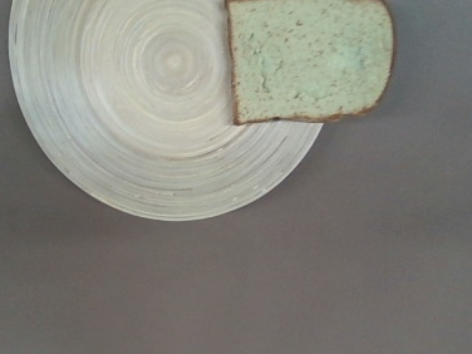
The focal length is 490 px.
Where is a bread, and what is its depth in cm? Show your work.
Location: (311, 50)
Endpoints: (232, 60), (393, 51)
Size in the image = √((393 - 232)² + (60 - 51)²) = 161 px
True size ≈ 13.9 cm
Distance = focal length × true size / size in the image = 490 × 13.9 / 161 = 42.3 cm
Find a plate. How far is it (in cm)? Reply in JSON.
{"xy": [119, 57], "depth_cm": 46.7}
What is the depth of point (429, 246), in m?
0.555
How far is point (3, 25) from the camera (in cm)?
47.0
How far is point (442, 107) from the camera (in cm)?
49.0
